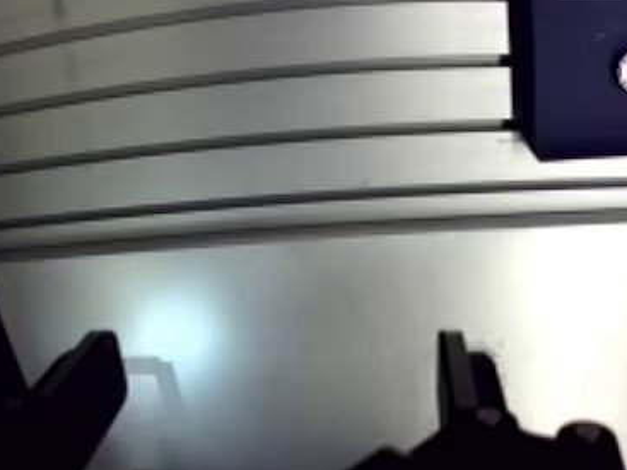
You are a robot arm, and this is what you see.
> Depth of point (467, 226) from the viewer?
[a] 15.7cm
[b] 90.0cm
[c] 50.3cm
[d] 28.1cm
[c] 50.3cm
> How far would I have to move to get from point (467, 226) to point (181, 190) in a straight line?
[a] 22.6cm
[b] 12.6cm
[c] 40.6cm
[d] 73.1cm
[a] 22.6cm
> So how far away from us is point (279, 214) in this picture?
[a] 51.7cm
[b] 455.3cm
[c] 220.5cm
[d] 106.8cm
[a] 51.7cm
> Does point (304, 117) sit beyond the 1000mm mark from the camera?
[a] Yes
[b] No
[b] No
